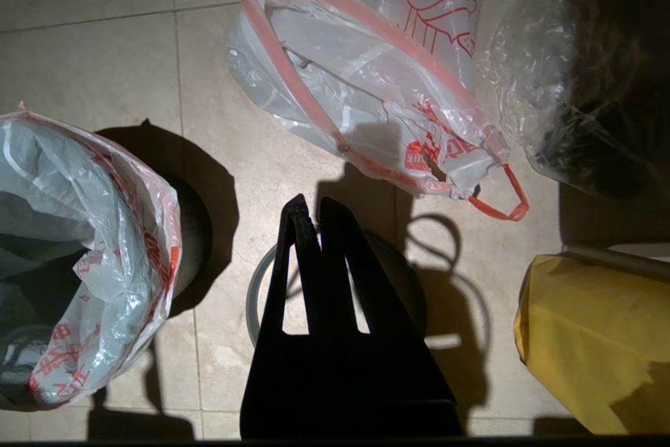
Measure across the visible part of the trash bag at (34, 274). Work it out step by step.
True span ~ 24.8 cm
Opposite edges: (34, 114), (34, 409)
Span in pixels = 409 - 114 = 295 px
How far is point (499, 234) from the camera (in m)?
0.542
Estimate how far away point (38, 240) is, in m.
0.422
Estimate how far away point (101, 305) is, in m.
0.349
